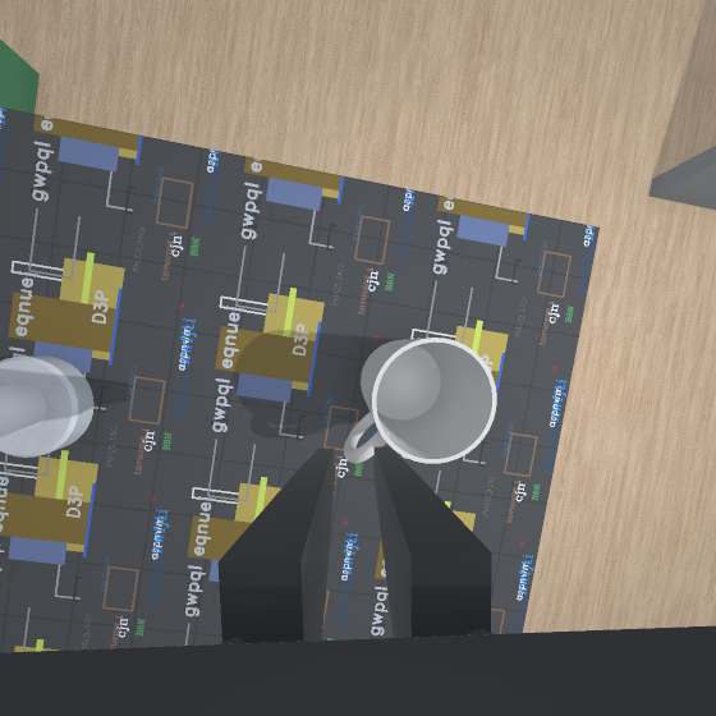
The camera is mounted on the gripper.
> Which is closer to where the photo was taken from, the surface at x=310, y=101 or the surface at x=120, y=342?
The surface at x=120, y=342 is closer to the camera.
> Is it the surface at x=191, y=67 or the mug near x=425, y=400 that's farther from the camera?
Probably the surface at x=191, y=67.
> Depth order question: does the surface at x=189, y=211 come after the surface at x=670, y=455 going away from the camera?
no
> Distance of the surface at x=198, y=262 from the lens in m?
0.286 m from the camera.
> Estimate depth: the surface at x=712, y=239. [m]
Somewhere near 1.091 m.
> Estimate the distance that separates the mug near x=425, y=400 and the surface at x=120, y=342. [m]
Roughly 0.297 m in a straight line.
